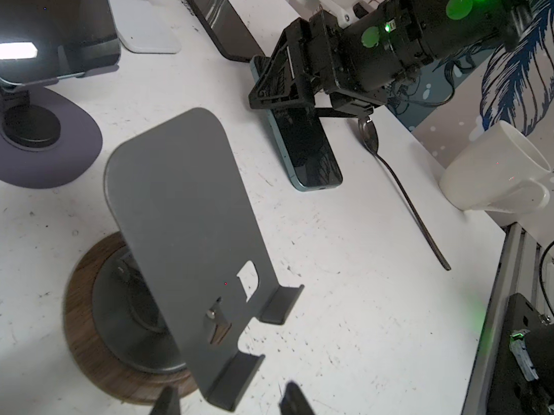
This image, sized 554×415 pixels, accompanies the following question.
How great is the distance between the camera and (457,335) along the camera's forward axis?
35.1cm

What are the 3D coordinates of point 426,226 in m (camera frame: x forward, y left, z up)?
(0.443, -0.175, -0.021)

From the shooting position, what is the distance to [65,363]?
14.9 centimetres

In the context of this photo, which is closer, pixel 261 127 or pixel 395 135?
pixel 261 127

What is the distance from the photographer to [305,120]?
1.249 feet

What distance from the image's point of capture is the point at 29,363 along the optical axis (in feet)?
0.462

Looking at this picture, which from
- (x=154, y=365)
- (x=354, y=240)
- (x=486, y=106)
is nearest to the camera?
(x=154, y=365)

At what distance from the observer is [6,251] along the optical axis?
158 millimetres

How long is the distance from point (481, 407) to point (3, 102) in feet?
1.358

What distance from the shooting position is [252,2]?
55.3cm

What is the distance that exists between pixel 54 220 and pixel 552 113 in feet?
2.177

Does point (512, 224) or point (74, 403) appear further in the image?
point (512, 224)

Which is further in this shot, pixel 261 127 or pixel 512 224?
pixel 512 224

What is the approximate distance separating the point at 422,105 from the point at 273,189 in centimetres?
45.3

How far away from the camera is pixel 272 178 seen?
322mm

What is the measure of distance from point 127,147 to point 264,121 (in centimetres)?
27.3

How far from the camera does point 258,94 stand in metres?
0.347

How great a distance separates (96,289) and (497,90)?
0.640 meters

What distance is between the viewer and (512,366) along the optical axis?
1.141 ft

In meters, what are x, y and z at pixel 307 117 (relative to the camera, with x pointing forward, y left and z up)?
(0.387, -0.031, 0.094)

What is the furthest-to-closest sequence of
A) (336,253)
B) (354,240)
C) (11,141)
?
(354,240), (336,253), (11,141)

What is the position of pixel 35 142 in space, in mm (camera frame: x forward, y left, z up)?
(192, 150, 38)

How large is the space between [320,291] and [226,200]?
0.152 metres
